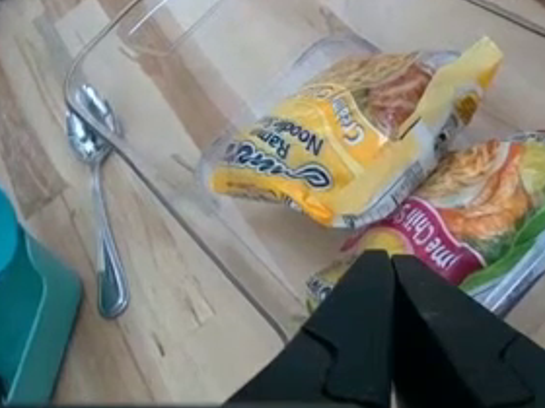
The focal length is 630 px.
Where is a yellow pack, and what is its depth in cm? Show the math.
Pixel: (335, 156)
Edge pixels: (273, 201), (493, 43)
Span in pixels = sqrt((493 - 273)^2 + (201 - 43)^2) = 271 px
Actual span ≈ 11.8 cm
Distance = focal length * actual span / span in pixels = 630 * 11.8 / 271 = 27.4 cm
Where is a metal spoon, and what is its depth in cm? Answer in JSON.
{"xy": [88, 146], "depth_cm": 44.6}
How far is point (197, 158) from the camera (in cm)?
41.7
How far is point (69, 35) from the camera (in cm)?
54.4
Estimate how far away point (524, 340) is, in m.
0.07
